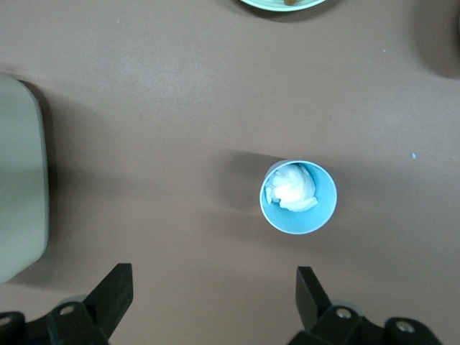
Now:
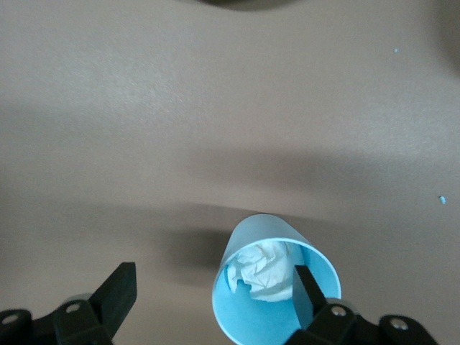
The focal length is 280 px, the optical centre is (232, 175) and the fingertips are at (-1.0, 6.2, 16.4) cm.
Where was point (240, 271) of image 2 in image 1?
[273, 190]
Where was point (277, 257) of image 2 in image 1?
[298, 182]
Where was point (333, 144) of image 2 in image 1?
[339, 113]
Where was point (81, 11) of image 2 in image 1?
[176, 20]
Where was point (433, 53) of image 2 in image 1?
[410, 54]
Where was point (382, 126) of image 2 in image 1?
[373, 103]
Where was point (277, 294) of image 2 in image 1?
[297, 203]
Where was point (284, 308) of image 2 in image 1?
[301, 215]
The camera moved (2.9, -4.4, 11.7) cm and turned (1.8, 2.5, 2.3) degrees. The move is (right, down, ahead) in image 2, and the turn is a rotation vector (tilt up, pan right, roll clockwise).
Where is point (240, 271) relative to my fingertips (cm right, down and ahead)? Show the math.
Same point in image 1: (273, 190)
Lens distortion: small
Without the rotation = (273, 190) rotated by (-1.8, -2.5, -2.3) degrees = (261, 197)
Disparity in y = 197 - 271 = -74 px
Pixels from centre = 197 - 175 = 22 px
Depth = (focal length * move down - pixels from centre * move ahead) / disparity = (280 * (-4.4) - 22 * 11.7) / (-74) = (-1232 - 257.4) / (-74) = -1489.4 / (-74) = 20.1 cm
Right of the camera = (x - centre x) * depth / focal length = (240 - 232) * 20.1 / 280 = 0.6 cm
Down from the camera = (y - centre y) * depth / focal length = (271 - 175) * 20.1 / 280 = 6.9 cm
Offset = (right, down, depth) - fingertips = (0.6, 6.9, 20.1) - (-1.0, 6.2, 16.4) = (1.6, 0.7, 3.7) cm
Between the fingers? no
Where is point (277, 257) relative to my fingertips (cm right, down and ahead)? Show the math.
Same point in image 1: (298, 182)
Lens distortion: small
Without the rotation = (298, 182) rotated by (-1.8, -2.5, -2.3) degrees = (286, 188)
Disparity in y = 188 - 257 = -69 px
Pixels from centre = 188 - 175 = 13 px
Depth = (focal length * move down - pixels from centre * move ahead) / disparity = (280 * (-4.4) - 13 * 11.7) / (-69) = (-1232 - 152.1) / (-69) = -1384.1 / (-69) = 20.1 cm
Right of the camera = (x - centre x) * depth / focal length = (277 - 232) * 20.1 / 280 = 3.2 cm
Down from the camera = (y - centre y) * depth / focal length = (257 - 175) * 20.1 / 280 = 5.9 cm
Offset = (right, down, depth) - fingertips = (3.2, 5.9, 20.1) - (-1.0, 6.2, 16.4) = (4.2, -0.3, 3.7) cm
Between the fingers? no
